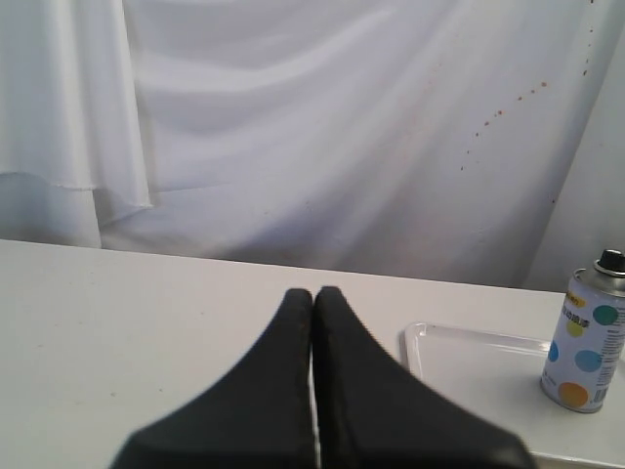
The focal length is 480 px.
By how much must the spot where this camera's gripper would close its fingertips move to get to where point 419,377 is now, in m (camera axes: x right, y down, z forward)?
(0.121, 0.154, 0.427)

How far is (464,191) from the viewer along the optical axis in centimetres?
97.0

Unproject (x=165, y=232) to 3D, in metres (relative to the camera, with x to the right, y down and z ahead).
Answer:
(-0.295, 0.038, 0.977)

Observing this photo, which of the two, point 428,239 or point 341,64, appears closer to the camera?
point 341,64

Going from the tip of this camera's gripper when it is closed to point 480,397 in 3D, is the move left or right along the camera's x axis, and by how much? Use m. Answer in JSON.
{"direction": "right", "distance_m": 0.184}

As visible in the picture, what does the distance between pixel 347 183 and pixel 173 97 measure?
35.8cm

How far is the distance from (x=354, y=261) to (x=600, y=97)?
55.0cm

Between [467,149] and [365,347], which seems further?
[467,149]

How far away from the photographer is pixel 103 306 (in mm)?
614

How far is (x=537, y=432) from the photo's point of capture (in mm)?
486

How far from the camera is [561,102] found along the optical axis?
0.901 m

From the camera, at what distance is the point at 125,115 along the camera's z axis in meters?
0.837

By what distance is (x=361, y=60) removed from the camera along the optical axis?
2.797ft

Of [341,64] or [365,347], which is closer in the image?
[365,347]

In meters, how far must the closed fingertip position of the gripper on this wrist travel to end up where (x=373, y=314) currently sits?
0.574

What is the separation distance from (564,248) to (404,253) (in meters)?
0.307

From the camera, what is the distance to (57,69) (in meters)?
0.764

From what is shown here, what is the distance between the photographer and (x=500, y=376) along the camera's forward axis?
1.870 ft

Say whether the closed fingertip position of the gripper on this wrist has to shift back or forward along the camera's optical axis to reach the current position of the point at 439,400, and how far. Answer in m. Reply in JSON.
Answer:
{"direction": "back", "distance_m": 0.050}

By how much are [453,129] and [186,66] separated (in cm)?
50.8

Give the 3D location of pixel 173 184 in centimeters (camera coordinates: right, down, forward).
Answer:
(-26.7, -5.6, 93.6)

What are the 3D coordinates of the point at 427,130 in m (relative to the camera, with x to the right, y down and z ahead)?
(0.223, -0.158, 0.922)

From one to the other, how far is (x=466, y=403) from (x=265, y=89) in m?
0.597

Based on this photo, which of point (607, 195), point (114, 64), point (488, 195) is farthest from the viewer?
point (488, 195)

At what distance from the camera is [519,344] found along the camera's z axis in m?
0.637

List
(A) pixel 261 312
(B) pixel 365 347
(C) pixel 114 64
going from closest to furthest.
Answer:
(B) pixel 365 347
(A) pixel 261 312
(C) pixel 114 64

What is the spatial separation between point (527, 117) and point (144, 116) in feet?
2.349
